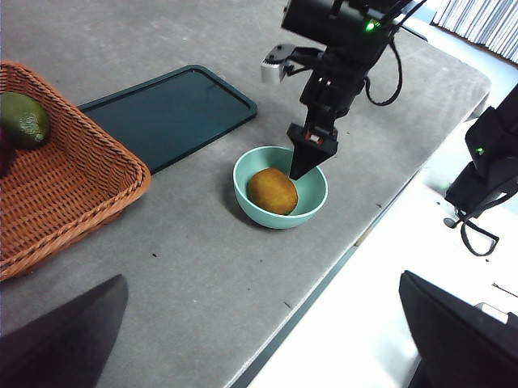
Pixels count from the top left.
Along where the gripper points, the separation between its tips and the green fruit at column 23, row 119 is 33 cm.
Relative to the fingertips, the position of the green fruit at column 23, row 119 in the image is higher.
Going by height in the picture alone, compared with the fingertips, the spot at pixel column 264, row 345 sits lower.
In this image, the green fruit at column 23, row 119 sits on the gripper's left.
